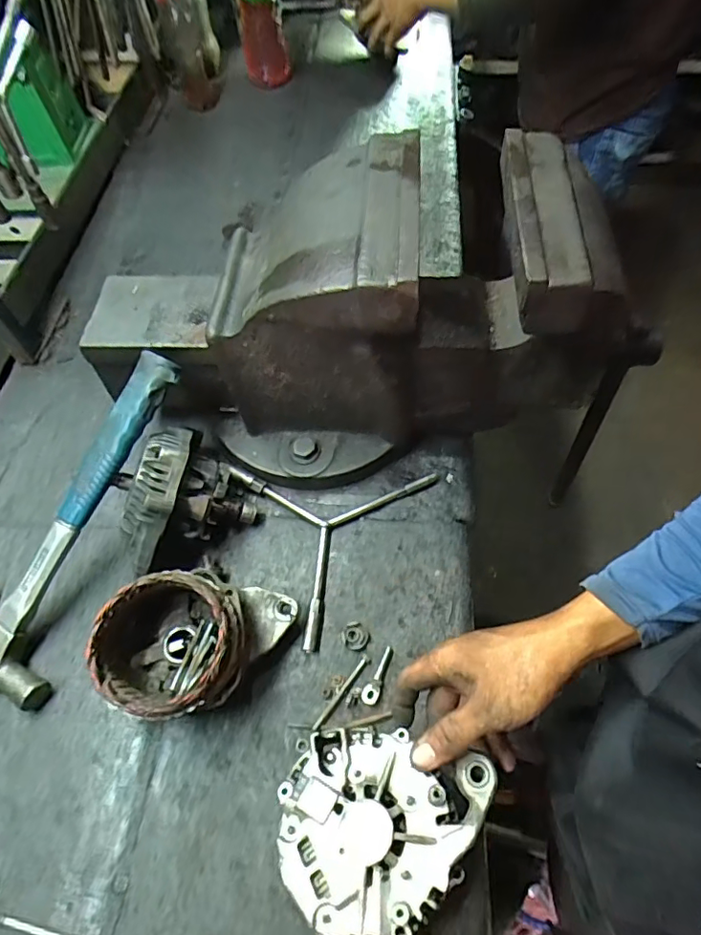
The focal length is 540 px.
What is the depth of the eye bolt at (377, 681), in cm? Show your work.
Edges: (388, 646), (368, 706)
Real size parallel to the image plane: about 5.9 cm
Apparent size = sqrt((388 - 368)^2 + (706 - 646)^2) = 63 px
Distance from the camera = focal length * real size / apparent size = 540 * 5.9 / 63 = 50.6 cm
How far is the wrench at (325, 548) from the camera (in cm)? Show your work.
Edges: (230, 476), (439, 476)
Real size parallel to the image plane: about 22.6 cm
Apparent size = 439 - 230 = 209 px
Distance from the camera = focal length * real size / apparent size = 540 * 22.6 / 209 = 58.4 cm
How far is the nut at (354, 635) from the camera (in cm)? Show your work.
Edges: (356, 621), (356, 652)
Real size parallel to the image plane: about 2.9 cm
Apparent size = 652 - 621 = 31 px
Distance from the camera = focal length * real size / apparent size = 540 * 2.9 / 31 = 50.5 cm
